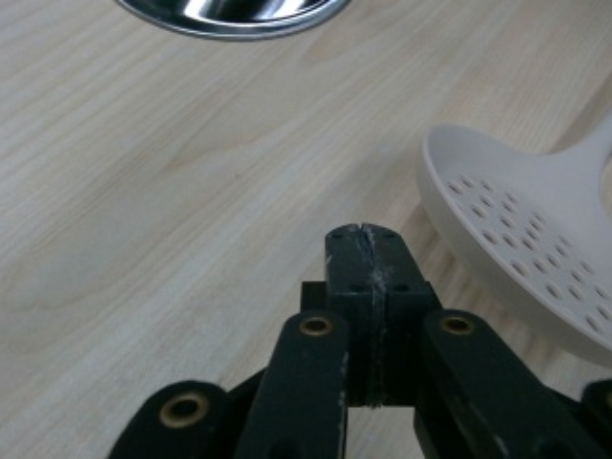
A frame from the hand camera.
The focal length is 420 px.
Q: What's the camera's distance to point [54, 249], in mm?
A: Somewhere near 149 millimeters.
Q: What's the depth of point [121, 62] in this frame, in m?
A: I'd say 0.190 meters.
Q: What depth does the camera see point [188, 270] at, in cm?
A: It's 15.0 centimeters away.
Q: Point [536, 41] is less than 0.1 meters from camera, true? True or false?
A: false
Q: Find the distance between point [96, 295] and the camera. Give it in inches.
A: Around 5.6 inches.
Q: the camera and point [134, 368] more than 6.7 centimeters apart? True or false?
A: true
